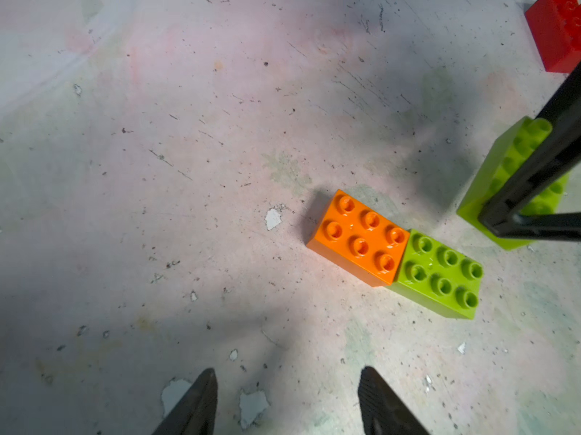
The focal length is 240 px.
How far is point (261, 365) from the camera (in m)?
0.13
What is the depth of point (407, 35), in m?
0.20
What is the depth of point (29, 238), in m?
0.12
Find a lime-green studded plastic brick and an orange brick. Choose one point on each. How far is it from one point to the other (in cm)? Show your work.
Lime-green studded plastic brick: at (438, 278), depth ≈ 12.7 cm
Orange brick: at (358, 239), depth ≈ 12.7 cm
Difference across the image ≈ 4.6 cm
Depth difference = 12.7 − 12.7 = 0.0 cm
Distance = √(difference across the image² + depth difference²) = √(4.6² + 0.0²) = 4.6 cm
